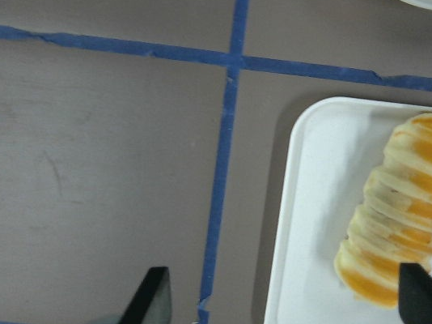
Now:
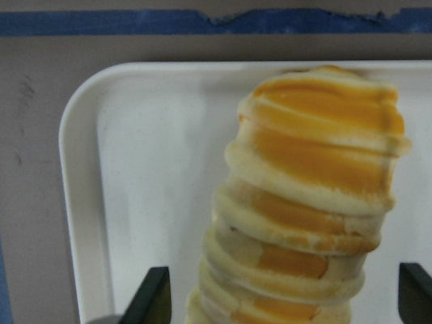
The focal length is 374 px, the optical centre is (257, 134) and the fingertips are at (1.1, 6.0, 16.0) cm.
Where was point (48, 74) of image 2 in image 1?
[284, 96]
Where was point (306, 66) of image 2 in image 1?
out of view
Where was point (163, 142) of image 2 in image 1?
[340, 142]
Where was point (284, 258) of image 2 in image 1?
[422, 207]
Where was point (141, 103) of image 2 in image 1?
[335, 118]
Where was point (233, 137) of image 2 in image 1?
[385, 143]
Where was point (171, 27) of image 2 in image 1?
[358, 79]
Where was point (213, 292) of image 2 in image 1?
[375, 225]
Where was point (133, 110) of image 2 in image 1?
[329, 122]
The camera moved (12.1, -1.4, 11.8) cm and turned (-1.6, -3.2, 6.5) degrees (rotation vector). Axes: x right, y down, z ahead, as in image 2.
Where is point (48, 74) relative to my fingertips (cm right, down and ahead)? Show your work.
Match in image 1: (284, 96)
Lens distortion: small
Without the rotation = (284, 96) rotated by (1.6, 3.2, -6.5) degrees = (300, 81)
Parallax in x = 300 - 48 = 252 px
Pixels from centre = 300 - 257 = 43 px
Depth = (focal length * move right - pixels from centre * move ahead) / parallax = (374 * 12.1 - 43 * 11.8) / 252 = (4525.4 - 507.4) / 252 = 4018 / 252 = 15.9 cm
Right of the camera = (x - centre x) * depth / focal length = (48 - 257) * 15.9 / 374 = -8.9 cm
Down from the camera = (y - centre y) * depth / focal length = (74 - 134) * 15.9 / 374 = -2.6 cm
From the fingertips = (right, down, depth) - fingertips = (-8.9, -2.6, 15.9) - (1.1, 6.0, 16.0) = (-10.0, -8.6, -0.1) cm
Is that point where the fingertips would close? no
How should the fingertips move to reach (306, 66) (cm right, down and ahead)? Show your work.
Match in image 1: out of view, so can't triangulate
Estimated depth: about 15.1 cm
Right of the camera = (x - centre x) * depth / focal length = (306 - 257) * 15.1 / 374 = 2.0 cm
Down from the camera = (y - centre y) * depth / focal length = (66 - 134) * 15.1 / 374 = -2.7 cm
From the fingertips = (right, down, depth) - fingertips = (2.0, -2.7, 15.1) - (1.1, 6.0, 16.0) = (0.9, -8.7, -0.9) cm
Is that point where the fingertips would close? no
